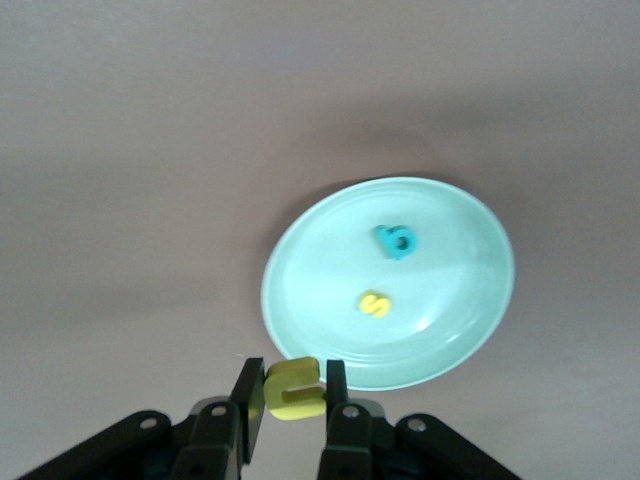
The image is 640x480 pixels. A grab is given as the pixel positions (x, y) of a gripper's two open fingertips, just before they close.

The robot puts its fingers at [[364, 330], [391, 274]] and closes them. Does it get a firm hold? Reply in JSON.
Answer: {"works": true}

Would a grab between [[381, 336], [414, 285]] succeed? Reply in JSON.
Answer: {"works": false, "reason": "misses"}

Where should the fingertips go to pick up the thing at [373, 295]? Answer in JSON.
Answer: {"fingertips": [[362, 277], [383, 320]]}

